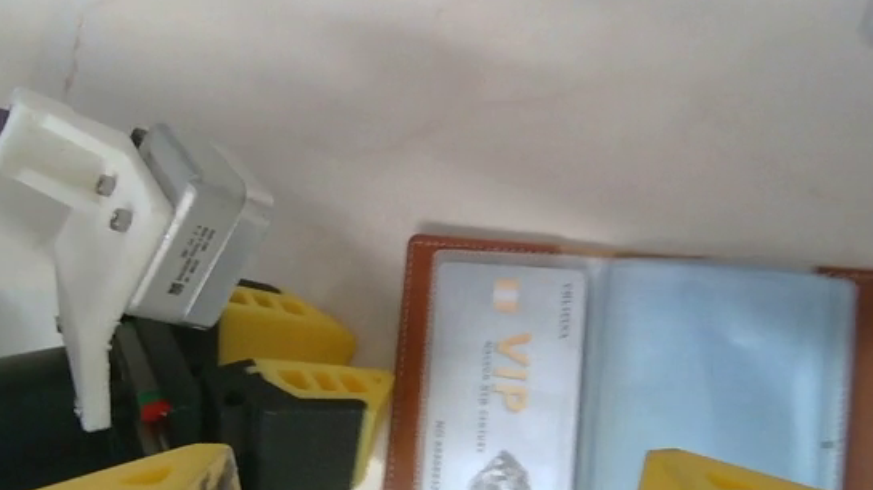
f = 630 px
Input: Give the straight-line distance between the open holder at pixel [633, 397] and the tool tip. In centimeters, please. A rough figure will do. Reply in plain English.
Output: The straight-line distance between the gripper tips and the open holder at pixel [633, 397] is 12 cm.
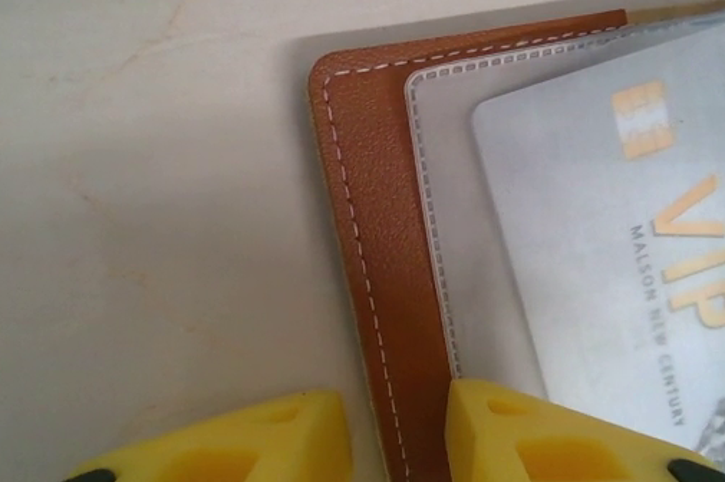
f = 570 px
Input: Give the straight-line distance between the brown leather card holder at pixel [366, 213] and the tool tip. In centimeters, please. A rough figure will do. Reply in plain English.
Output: The straight-line distance between the gripper tips and the brown leather card holder at pixel [366, 213] is 3 cm.
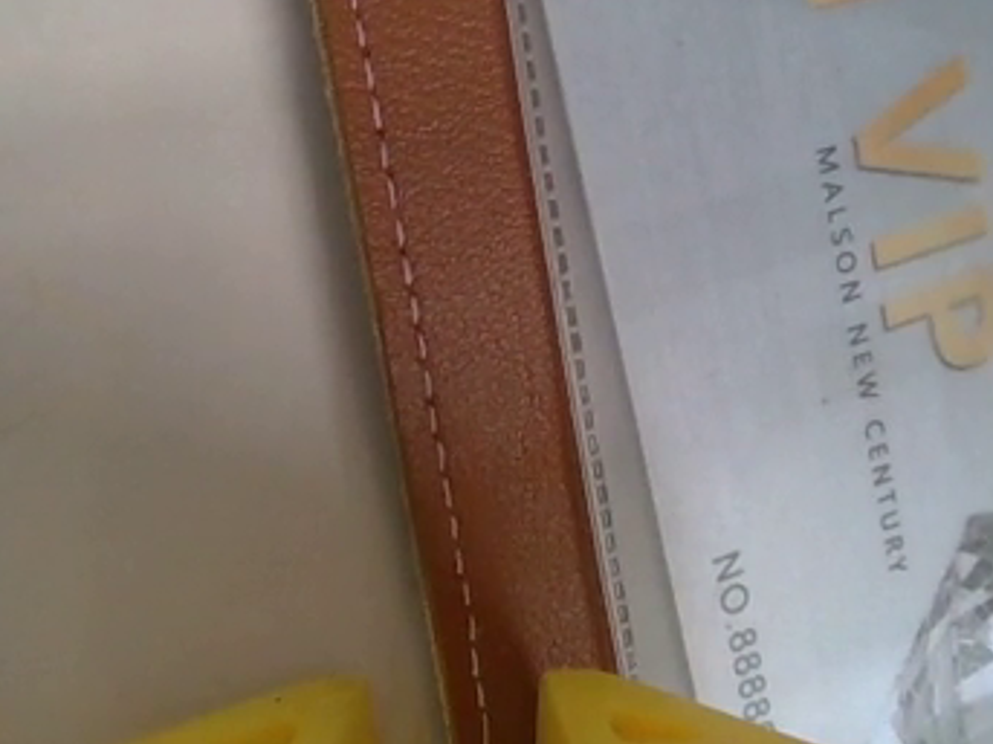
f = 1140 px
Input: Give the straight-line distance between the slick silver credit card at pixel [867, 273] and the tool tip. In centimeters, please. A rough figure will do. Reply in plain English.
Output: The straight-line distance between the gripper tips and the slick silver credit card at pixel [867, 273] is 5 cm.
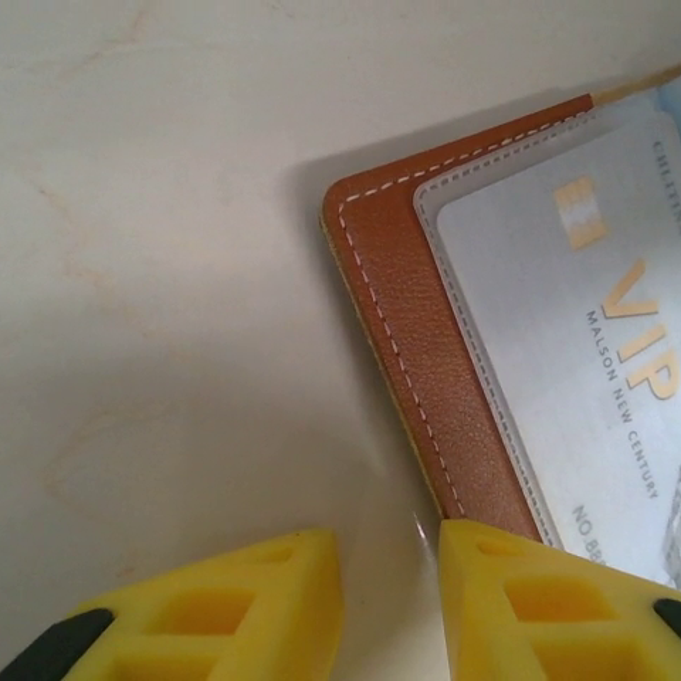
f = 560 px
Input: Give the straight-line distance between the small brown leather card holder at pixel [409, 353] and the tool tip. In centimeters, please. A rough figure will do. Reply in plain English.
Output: The straight-line distance between the gripper tips and the small brown leather card holder at pixel [409, 353] is 3 cm.
